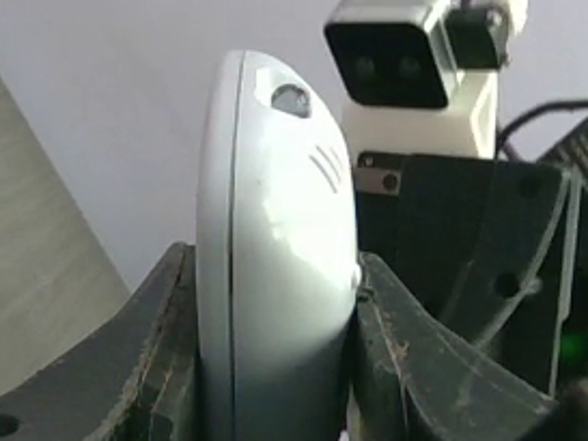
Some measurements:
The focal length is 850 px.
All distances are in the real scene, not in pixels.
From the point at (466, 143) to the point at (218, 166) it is 20.9 centimeters.
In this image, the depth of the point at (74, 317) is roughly 64.2 centimeters.
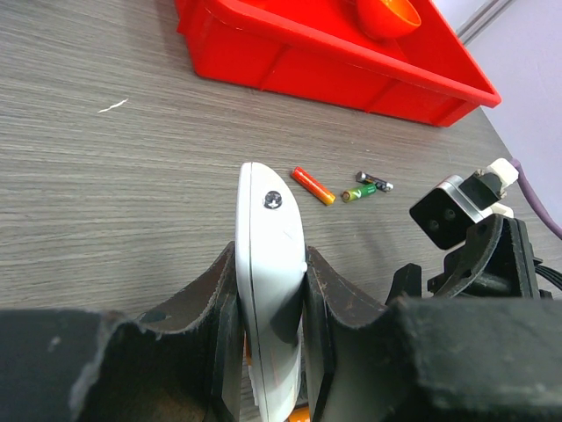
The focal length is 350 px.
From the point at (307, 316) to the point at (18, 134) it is 19.7 centimeters.
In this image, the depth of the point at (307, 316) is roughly 10.6 centimeters.
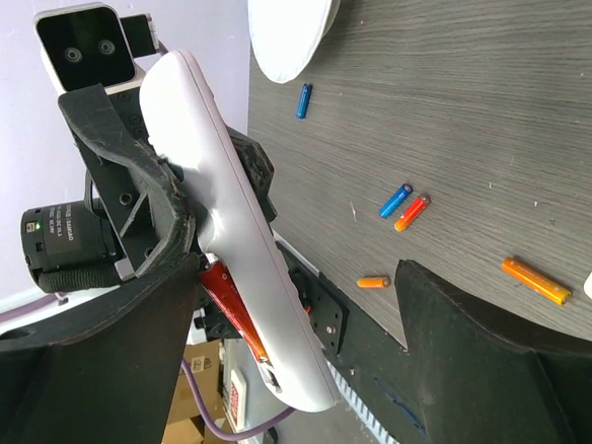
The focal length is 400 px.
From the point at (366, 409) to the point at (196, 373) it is 61.5 centimeters.
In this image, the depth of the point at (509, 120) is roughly 25.5 centimeters.
